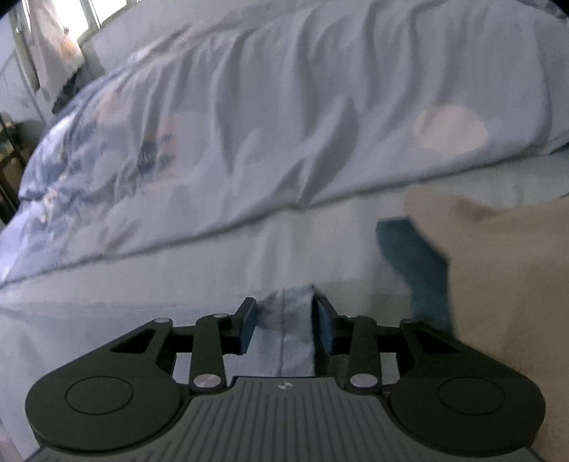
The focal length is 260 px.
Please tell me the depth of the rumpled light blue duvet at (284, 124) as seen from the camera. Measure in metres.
Its depth is about 0.333 metres.
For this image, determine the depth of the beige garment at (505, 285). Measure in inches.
2.6 inches from the camera.
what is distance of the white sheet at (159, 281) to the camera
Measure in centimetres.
Maybe 23.3 centimetres.
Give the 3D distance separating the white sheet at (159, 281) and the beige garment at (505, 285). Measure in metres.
roughly 0.256 metres
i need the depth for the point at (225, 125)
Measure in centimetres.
Roughly 36.0 centimetres.
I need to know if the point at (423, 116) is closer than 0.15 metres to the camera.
No.
